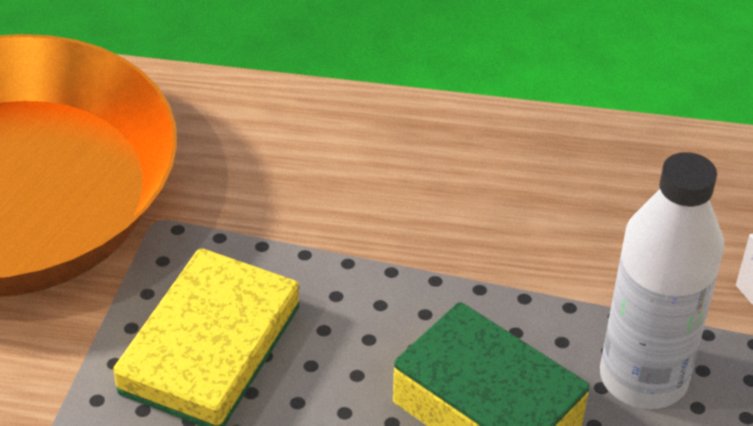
How far are point (496, 343) and the sponge at (207, 339) from each other, in millimeters? No need to be exact.

180

Depth to point (400, 150), please. Report lengths in millimeters. No need to be exact.

1131

Work out how far the sponge at (207, 339) is from the camera's viewpoint. Report lengths in millimeters. No need to be exact.

973

what is distance of the bottle at (664, 287) to the camera
Report lengths in millimeters. No need to be exact.

891

